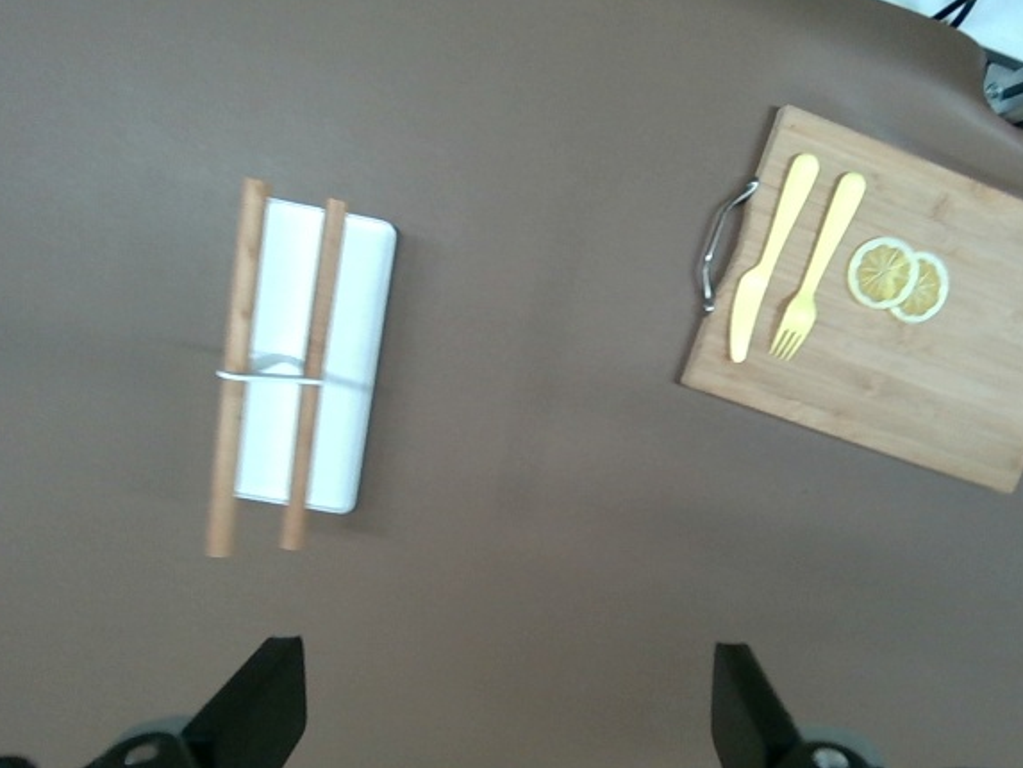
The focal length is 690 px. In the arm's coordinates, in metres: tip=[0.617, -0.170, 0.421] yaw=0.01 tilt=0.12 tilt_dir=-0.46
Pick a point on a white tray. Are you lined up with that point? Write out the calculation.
White tray: pixel (350, 395)
Where the gripper would land: (489, 424)
Error right in the picture ~ -0.111 m
Error up in the picture ~ 0.028 m
Picture right, in the arm's axes = (cos(yaw), sin(yaw)) = (cos(0.01), sin(0.01)) = (1.000, 0.010)
Picture up, in the arm's axes = (-sin(yaw), cos(yaw)) = (-0.010, 1.000)
Move = error right * picture right + error up * picture up = -0.111 * (1.000, 0.010) + 0.028 * (-0.010, 1.000) = (-0.111, 0.027) m
Goal = tip + move = (0.617, -0.170) + (-0.111, 0.027) = (0.506, -0.143) m
Length of the move = sqrt((-0.111)**2 + 0.027**2) = 0.114 m
Lined up (within 0.02 m)? 0.114 >= 0.02, so no
